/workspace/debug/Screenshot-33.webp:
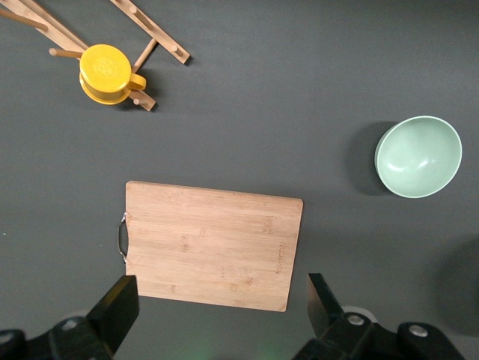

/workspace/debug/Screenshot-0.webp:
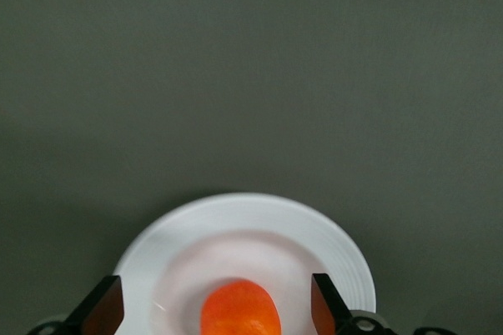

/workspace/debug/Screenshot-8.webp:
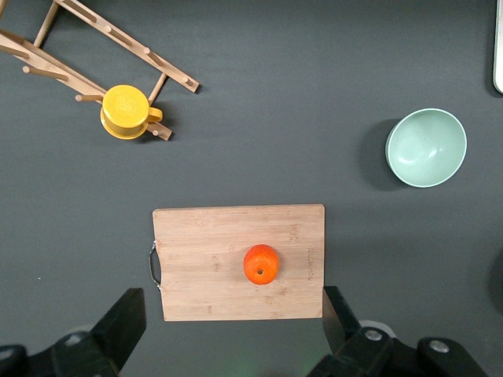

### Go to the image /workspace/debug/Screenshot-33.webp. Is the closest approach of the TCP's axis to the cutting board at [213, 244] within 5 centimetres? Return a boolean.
False

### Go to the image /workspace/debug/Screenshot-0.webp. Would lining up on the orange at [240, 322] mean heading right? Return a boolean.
True

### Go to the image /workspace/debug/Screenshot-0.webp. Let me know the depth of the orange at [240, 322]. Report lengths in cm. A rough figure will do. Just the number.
24

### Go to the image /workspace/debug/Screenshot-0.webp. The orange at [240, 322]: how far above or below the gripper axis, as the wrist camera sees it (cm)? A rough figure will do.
6 down

